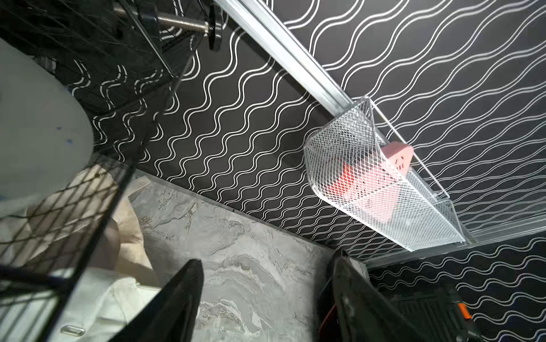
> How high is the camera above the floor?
0.442 m
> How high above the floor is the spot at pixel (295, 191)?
0.152 m
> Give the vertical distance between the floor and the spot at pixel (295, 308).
0.000 m
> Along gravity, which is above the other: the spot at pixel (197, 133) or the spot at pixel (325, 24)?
The spot at pixel (325, 24)
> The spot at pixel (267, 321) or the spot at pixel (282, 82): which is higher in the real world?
The spot at pixel (282, 82)
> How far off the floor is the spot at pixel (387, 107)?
0.427 m
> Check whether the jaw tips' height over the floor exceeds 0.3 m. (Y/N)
Y
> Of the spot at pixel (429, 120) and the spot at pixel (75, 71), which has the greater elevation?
The spot at pixel (429, 120)
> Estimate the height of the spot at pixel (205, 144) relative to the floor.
0.138 m
